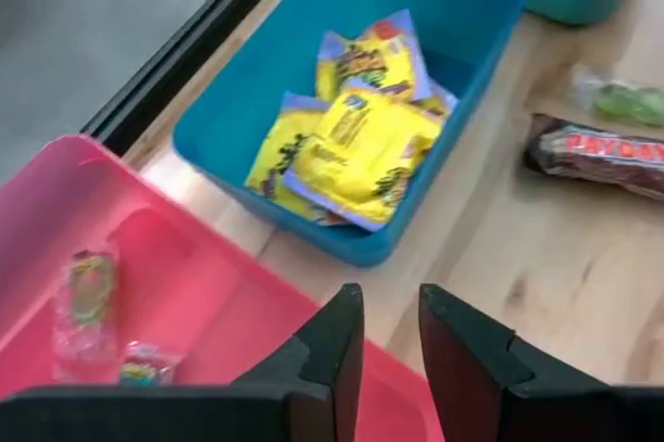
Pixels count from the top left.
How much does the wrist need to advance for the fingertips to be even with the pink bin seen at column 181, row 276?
Approximately 12.6cm
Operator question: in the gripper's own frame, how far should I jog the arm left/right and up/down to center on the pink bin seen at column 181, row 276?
Left: 11.6cm, down: 5.6cm
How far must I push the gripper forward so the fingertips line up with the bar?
Approximately 12.3cm
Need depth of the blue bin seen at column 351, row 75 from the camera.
Approximately 26.2cm
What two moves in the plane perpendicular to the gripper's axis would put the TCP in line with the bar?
Right: 13.4cm, up: 1.8cm
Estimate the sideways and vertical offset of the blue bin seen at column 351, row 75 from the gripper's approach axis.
Left: 1.3cm, up: 5.9cm
